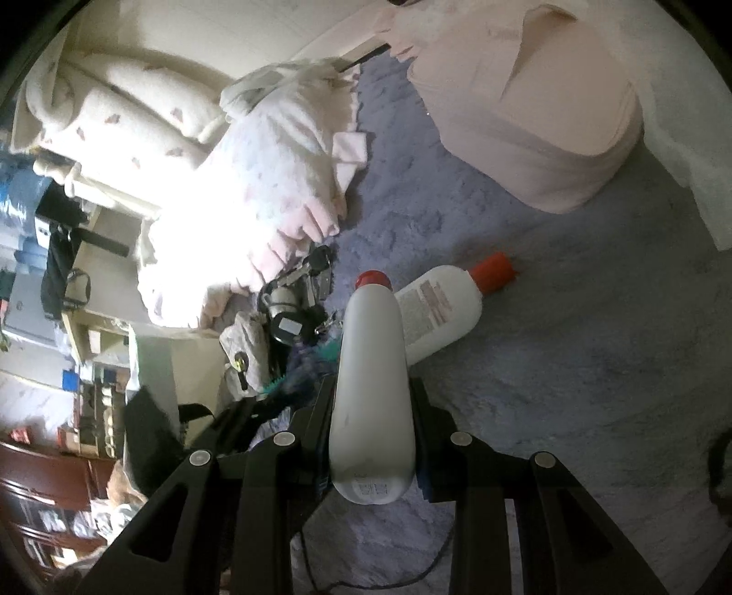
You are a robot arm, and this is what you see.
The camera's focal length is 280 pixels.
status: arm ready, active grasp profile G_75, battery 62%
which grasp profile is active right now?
G_75

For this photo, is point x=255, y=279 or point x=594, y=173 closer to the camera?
point x=594, y=173

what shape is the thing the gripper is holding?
long and rounded, like a cylinder

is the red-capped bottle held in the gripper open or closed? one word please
closed

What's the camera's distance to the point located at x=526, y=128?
11.9 cm

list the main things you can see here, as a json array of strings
["white bottle with red cap in the gripper", "white bottle with red cap lying on the bed", "pale pink fabric item", "white pillow with pink ruffles", "keys", "grey-blue bedspread", "black cable"]

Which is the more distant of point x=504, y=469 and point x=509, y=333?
point x=509, y=333

